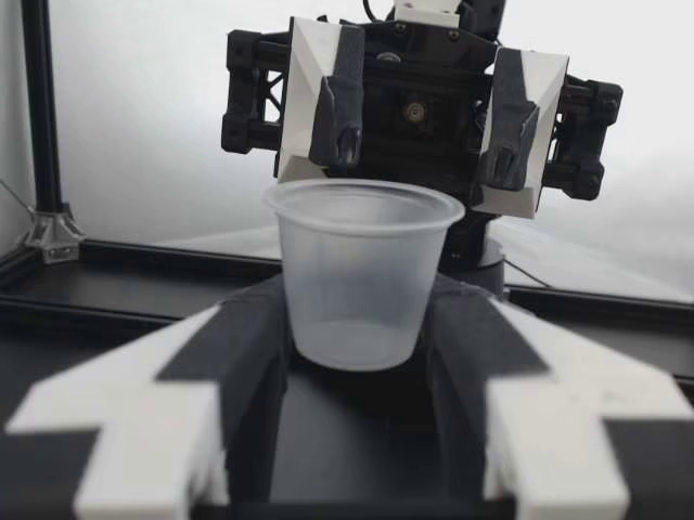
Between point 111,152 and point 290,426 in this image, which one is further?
point 111,152

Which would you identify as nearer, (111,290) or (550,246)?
(111,290)

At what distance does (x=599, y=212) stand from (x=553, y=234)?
0.217 ft

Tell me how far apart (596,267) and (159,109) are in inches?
22.20

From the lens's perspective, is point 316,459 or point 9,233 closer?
point 316,459

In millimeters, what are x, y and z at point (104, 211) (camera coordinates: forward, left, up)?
(838, 320, 54)

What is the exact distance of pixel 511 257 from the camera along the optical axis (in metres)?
0.883

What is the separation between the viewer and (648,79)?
0.813 m

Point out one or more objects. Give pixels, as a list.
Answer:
- cup (363, 270)

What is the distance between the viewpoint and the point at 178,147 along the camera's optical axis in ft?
2.709

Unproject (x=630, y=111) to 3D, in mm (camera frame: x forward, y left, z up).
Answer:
(827, -313, 174)

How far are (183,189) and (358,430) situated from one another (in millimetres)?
469

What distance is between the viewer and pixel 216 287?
724 millimetres

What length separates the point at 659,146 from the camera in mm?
836

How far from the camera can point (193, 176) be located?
841 millimetres

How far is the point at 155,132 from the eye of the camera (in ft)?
2.673

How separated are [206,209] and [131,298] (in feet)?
0.675

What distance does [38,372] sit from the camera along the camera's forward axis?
1.769 feet
